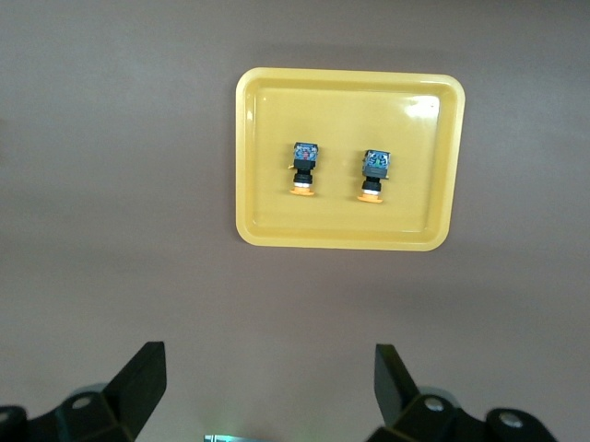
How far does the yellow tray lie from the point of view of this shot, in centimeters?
58.6
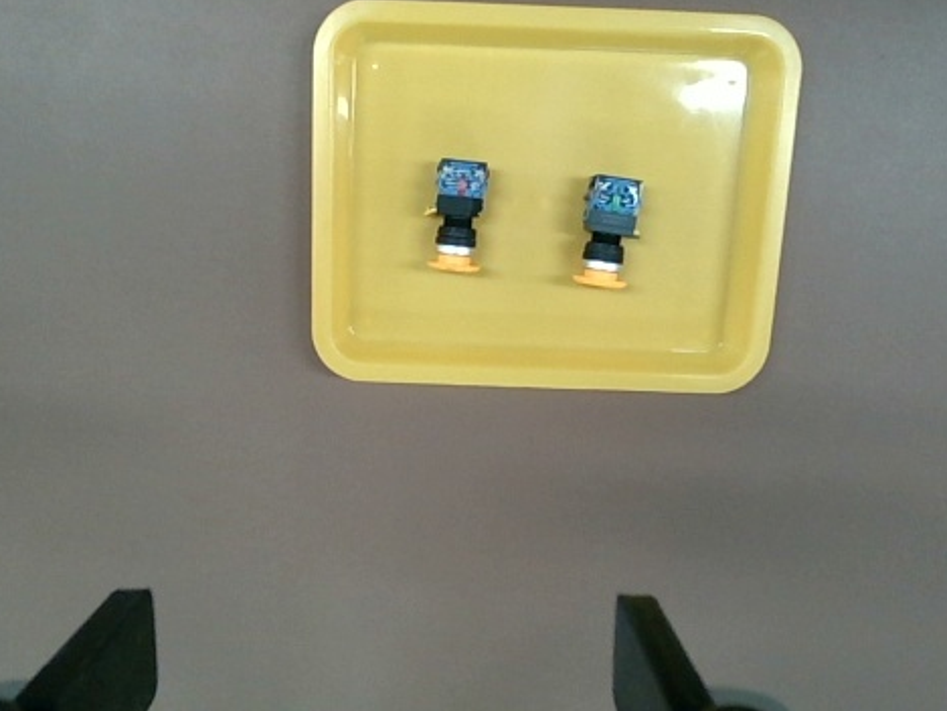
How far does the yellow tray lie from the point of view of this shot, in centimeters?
57.6
